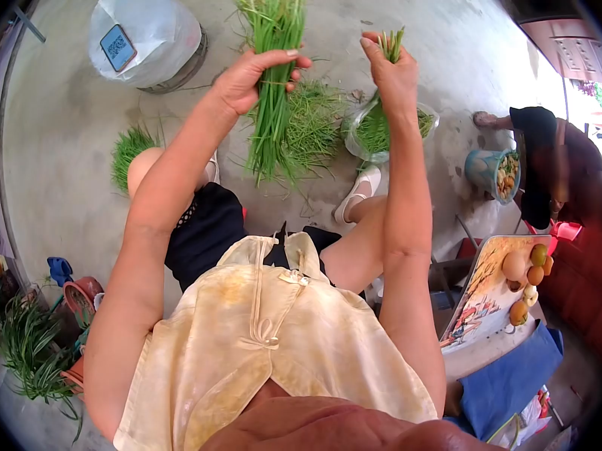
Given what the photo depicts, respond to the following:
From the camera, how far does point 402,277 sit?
1.016 feet

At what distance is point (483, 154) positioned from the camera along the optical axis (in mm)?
718

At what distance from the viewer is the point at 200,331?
0.606 ft

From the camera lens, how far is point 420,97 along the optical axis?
2.373 feet

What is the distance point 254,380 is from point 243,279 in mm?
154

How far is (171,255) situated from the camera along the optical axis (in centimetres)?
36.8

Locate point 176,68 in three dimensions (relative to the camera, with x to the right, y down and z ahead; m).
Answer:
(-0.365, -0.467, 0.495)

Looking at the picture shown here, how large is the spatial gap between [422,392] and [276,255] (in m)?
0.378

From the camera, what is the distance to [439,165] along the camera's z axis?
0.871 m

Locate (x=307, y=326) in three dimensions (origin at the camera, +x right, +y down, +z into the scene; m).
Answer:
(0.008, 0.112, 0.239)

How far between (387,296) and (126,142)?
948 mm

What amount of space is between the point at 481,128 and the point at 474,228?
20.47 inches

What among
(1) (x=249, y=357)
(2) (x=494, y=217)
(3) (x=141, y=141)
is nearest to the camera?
(1) (x=249, y=357)

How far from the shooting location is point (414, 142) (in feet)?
0.879

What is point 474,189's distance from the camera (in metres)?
0.916

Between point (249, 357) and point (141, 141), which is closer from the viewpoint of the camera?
point (249, 357)

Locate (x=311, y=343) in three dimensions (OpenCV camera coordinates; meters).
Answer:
(0.011, 0.121, 0.217)

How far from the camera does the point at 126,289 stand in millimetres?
197

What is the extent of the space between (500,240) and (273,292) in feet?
1.757

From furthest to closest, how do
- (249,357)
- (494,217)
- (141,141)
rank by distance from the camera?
(494,217)
(141,141)
(249,357)

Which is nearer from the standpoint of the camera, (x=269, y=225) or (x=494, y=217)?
(x=269, y=225)

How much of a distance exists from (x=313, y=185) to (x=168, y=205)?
23.61 inches
